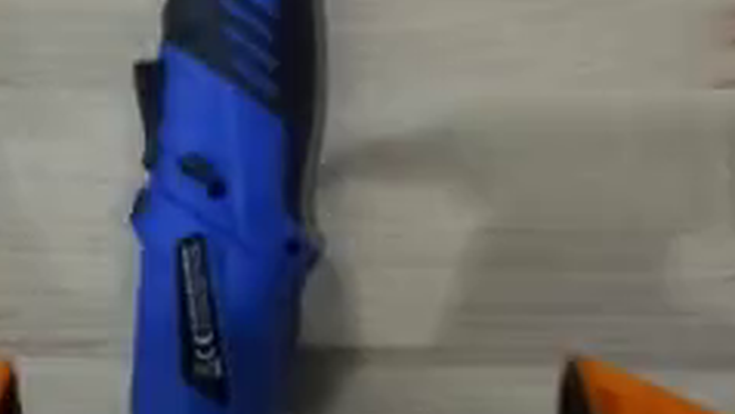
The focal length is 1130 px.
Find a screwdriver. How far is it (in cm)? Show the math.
Position in the image: (220, 227)
Opposite edges: (139, 241), (318, 245)
Apparent size = √((318 − 139)² + (245 − 241)²) = 179 px
Actual size ≈ 5.5 cm
Depth = focal length × actual size ÷ apparent size = 1130 × 5.5 ÷ 179 = 34.7 cm
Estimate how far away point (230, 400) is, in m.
0.337
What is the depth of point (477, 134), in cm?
36.9
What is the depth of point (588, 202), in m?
0.369
